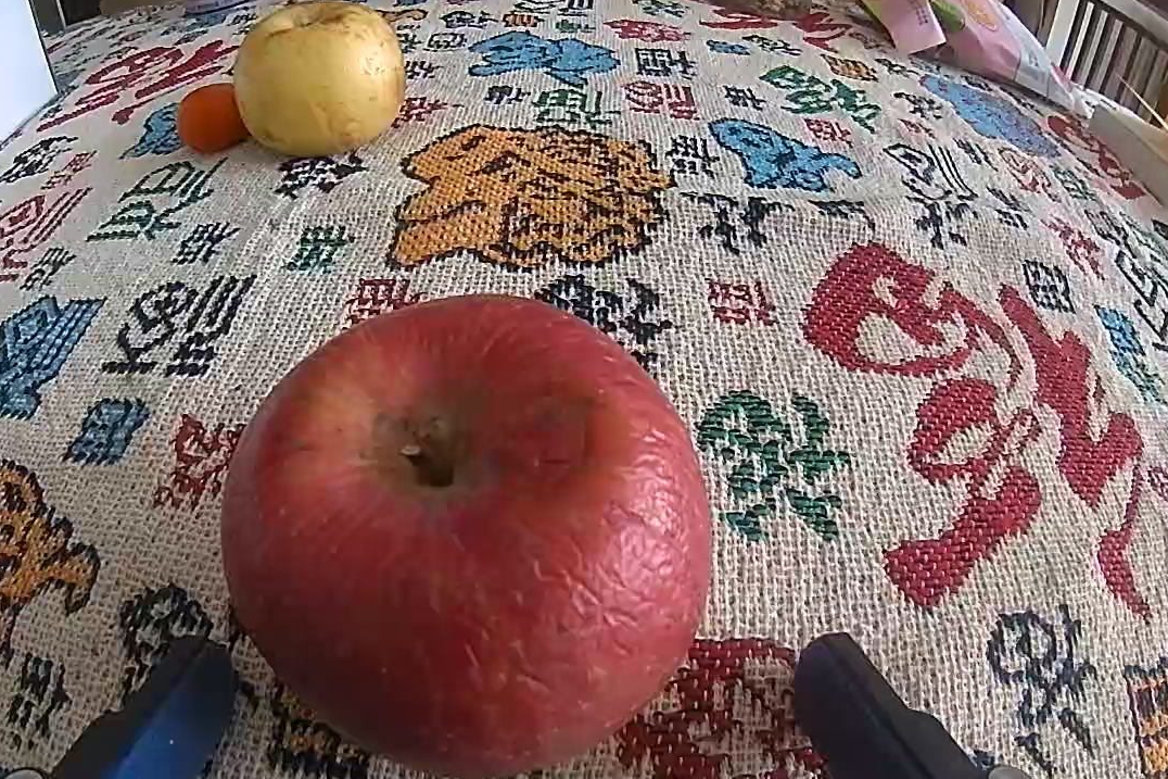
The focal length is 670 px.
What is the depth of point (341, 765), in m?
0.101
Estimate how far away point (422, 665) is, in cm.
7.0
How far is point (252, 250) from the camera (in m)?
0.185
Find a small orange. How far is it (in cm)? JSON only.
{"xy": [206, 120], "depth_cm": 22.1}
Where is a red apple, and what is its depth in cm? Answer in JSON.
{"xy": [466, 513], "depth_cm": 7.6}
